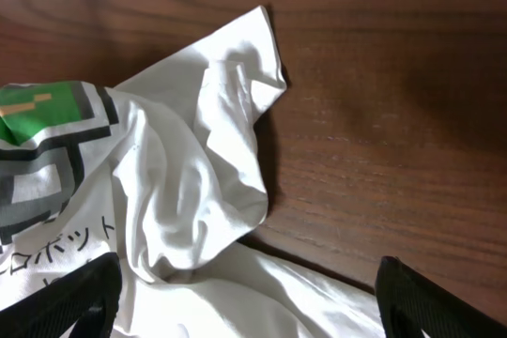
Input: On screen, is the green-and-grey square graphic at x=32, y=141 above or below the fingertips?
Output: above
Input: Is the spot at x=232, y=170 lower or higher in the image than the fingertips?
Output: higher
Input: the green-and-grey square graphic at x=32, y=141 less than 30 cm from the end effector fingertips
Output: yes
